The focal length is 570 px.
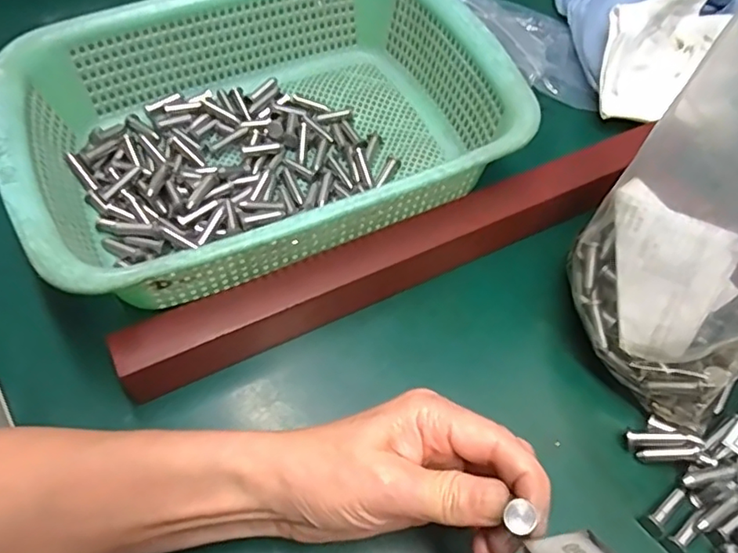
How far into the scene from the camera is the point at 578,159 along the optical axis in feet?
1.23

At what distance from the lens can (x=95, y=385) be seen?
0.31 m

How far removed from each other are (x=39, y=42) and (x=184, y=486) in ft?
0.97

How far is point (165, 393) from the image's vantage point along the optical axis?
318 mm

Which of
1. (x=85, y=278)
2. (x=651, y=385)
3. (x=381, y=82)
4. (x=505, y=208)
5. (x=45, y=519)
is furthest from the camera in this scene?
(x=381, y=82)

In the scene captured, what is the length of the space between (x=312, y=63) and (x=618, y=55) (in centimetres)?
23.5

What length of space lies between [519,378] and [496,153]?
136mm

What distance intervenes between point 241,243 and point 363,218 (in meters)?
0.08

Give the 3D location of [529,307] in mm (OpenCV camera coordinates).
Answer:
(103, 20, 367)

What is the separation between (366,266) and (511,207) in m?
0.10

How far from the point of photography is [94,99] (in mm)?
402

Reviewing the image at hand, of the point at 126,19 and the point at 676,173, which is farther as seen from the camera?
the point at 126,19

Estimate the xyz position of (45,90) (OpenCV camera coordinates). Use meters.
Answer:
(-0.209, -0.120, 0.368)

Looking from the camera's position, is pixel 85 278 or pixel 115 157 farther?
pixel 115 157

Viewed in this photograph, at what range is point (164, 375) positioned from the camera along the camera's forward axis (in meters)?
0.30

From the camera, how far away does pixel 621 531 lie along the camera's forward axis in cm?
29.6

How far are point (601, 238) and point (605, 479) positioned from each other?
0.441 ft

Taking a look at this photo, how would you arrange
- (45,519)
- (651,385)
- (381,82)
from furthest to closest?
(381,82) → (651,385) → (45,519)

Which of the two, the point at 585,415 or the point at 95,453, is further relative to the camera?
the point at 585,415

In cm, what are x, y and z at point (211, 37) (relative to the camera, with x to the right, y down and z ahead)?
(-11.4, -17.3, 41.2)

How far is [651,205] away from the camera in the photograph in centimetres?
30.1

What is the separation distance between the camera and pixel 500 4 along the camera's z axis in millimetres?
501

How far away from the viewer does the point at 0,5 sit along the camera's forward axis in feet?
1.67
